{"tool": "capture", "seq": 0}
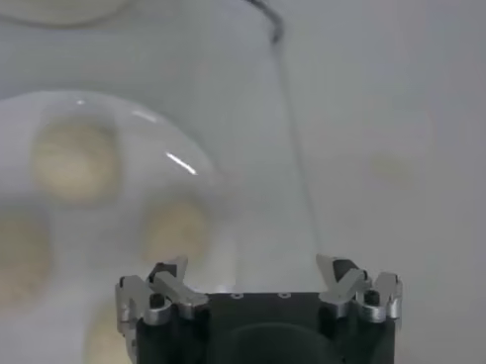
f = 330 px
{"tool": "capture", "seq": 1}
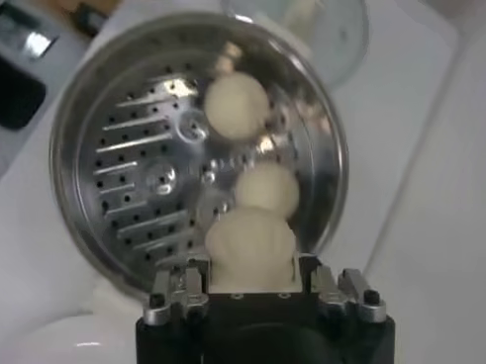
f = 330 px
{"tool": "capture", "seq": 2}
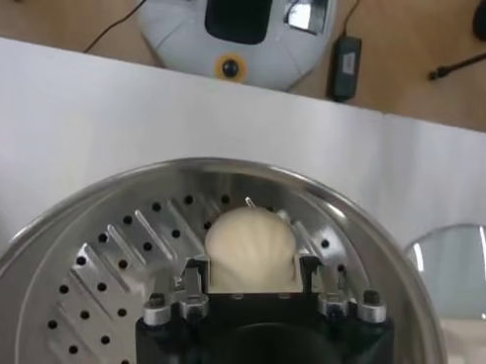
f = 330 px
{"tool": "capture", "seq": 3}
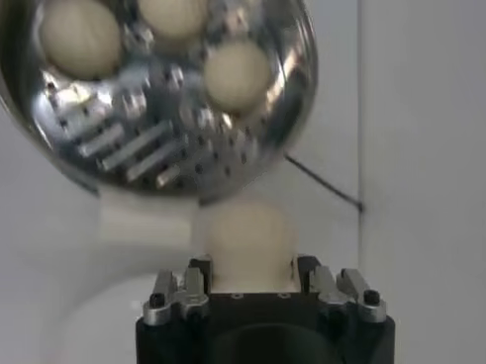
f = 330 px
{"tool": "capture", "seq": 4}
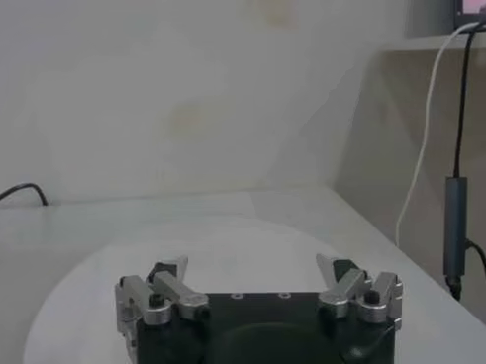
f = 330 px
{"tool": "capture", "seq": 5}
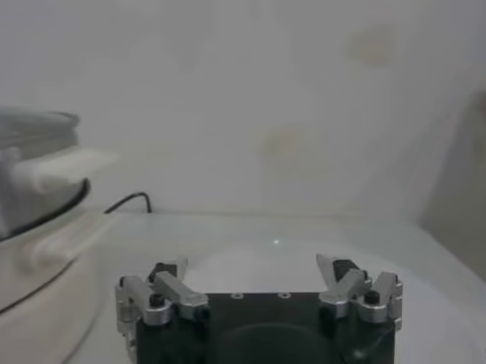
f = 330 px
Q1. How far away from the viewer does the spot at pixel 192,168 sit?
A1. 0.639 m

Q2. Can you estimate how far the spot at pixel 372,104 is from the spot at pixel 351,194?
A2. 0.174 m

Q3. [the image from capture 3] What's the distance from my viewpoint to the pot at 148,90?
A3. 0.354 m

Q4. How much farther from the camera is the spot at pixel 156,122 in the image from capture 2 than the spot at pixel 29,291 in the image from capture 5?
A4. 0.131 m

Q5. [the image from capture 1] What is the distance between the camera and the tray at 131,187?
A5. 0.370 m

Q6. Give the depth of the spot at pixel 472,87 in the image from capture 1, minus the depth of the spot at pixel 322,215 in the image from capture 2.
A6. 0.346 m

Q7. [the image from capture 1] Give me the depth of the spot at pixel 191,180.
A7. 0.387 m

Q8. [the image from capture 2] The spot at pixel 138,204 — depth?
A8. 0.240 m

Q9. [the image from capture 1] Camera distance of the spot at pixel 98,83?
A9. 0.337 m

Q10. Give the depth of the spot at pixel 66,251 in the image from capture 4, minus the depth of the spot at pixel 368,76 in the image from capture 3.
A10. -0.174 m

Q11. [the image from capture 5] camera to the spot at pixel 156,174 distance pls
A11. 0.643 m

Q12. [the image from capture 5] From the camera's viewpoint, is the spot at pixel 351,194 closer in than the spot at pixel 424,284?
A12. No

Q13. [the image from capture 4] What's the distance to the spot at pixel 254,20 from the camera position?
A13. 0.541 m

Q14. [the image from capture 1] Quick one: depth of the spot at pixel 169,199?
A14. 0.379 m

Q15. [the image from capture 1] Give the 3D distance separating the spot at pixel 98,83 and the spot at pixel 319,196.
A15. 0.268 m

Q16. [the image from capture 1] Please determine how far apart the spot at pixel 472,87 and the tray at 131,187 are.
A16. 0.628 m

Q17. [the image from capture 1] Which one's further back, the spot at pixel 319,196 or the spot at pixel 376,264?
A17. The spot at pixel 376,264

